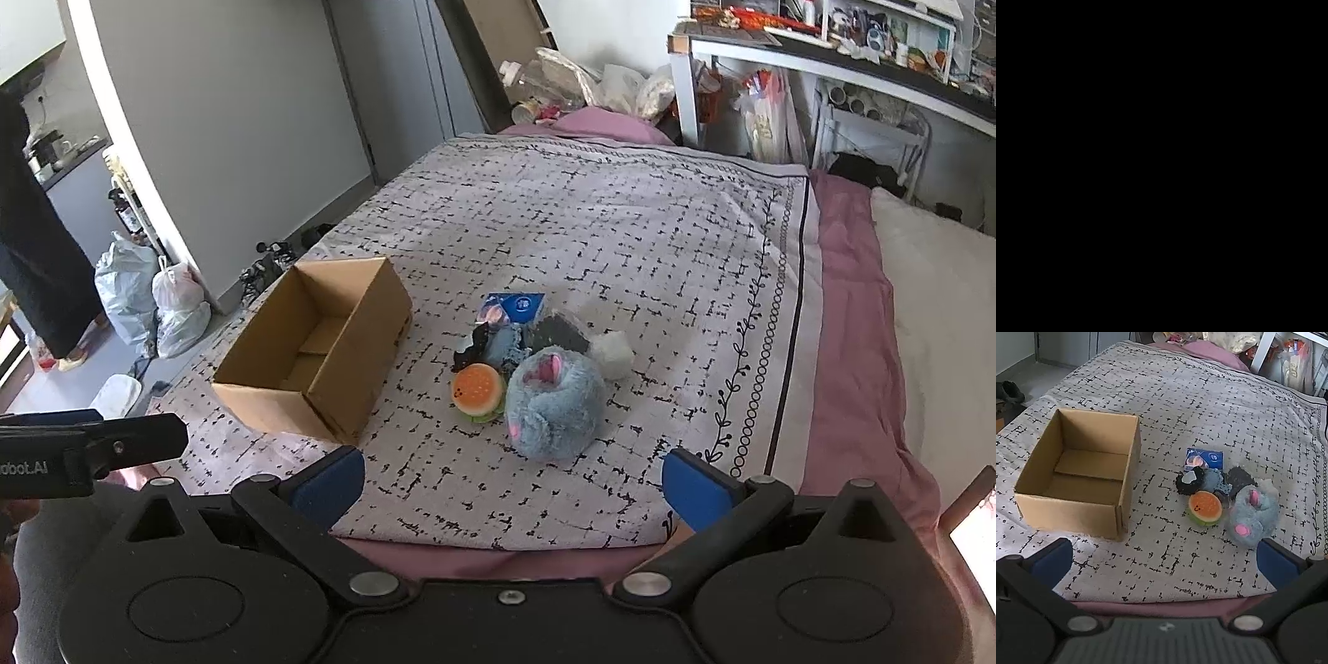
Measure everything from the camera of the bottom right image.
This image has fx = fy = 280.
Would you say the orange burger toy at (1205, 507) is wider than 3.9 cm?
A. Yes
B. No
A

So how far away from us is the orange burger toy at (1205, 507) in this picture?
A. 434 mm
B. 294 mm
A

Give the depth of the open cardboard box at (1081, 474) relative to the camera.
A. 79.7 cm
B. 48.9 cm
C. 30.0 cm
B

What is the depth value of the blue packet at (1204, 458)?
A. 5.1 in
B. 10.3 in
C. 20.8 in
C

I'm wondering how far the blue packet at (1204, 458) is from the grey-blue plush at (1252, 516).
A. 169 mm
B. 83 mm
A

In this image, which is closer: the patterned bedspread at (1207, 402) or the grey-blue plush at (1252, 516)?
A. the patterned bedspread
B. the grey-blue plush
B

